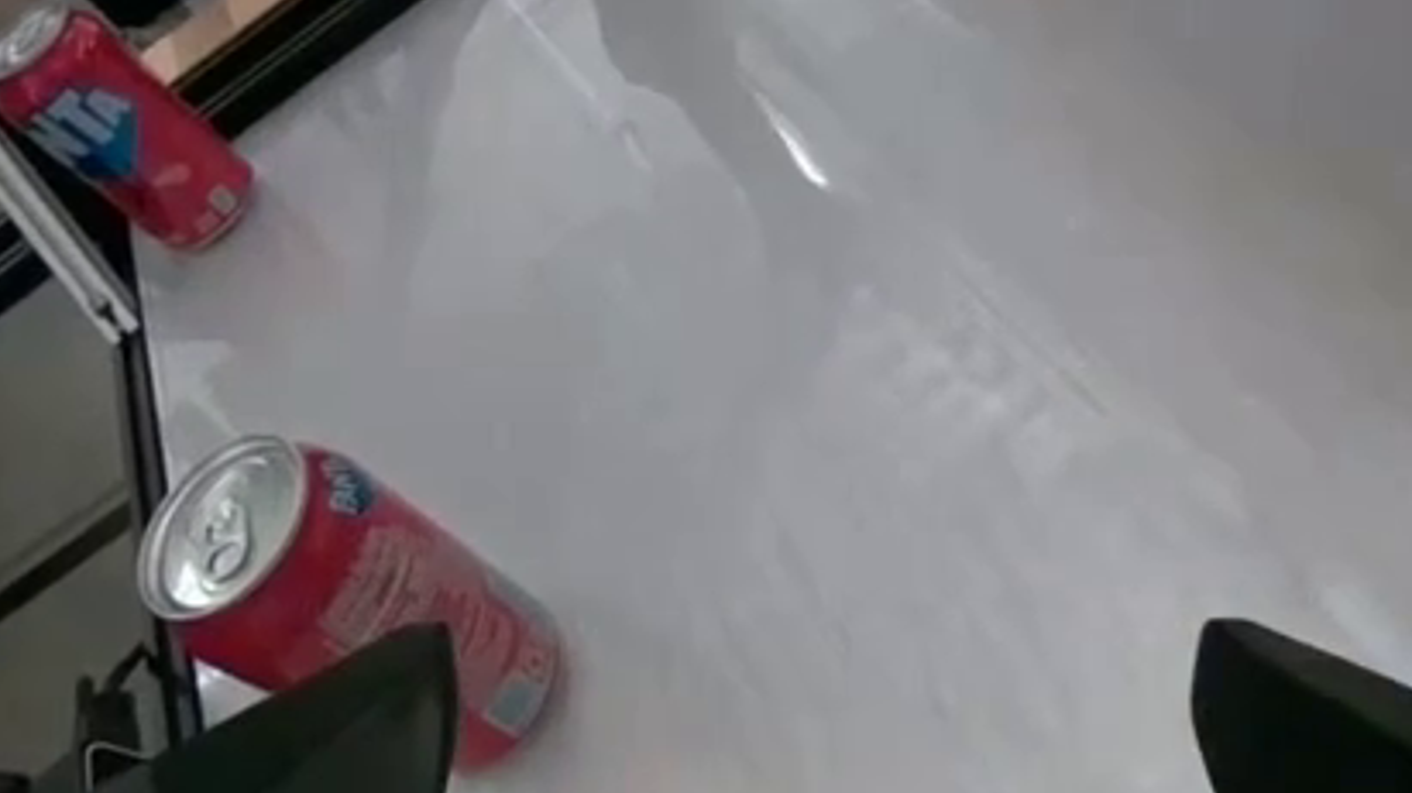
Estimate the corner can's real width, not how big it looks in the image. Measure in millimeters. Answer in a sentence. It's about 63 mm across.
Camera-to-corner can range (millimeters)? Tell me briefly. Roughly 548 mm from the viewpoint.
